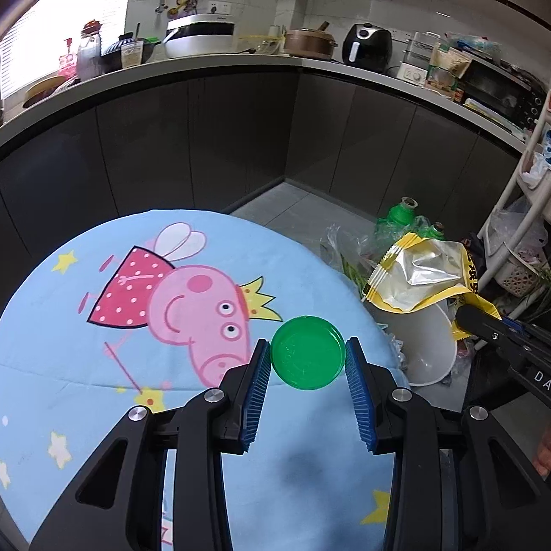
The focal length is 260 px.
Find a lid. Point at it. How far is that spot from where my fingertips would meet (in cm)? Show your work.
Where the fingertips would meet: pixel (308, 352), depth ≈ 13.1 cm
Lid: pixel (307, 357), depth ≈ 12.3 cm
Forward = object depth - fingertip depth = 12.3 - 13.1 = -0.8 cm
Right of the fingertips ≈ -0.1 cm
Down from the fingertips ≈ 0.1 cm
Straight-line distance = √(forward² + right² + down²) = √((-0.8)² + (-0.1)² + 0.1²) = 0.8 cm
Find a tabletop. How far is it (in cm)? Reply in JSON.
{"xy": [104, 339], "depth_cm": 21.1}
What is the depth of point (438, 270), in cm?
16.7
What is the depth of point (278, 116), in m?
1.115
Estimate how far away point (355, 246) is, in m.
1.066
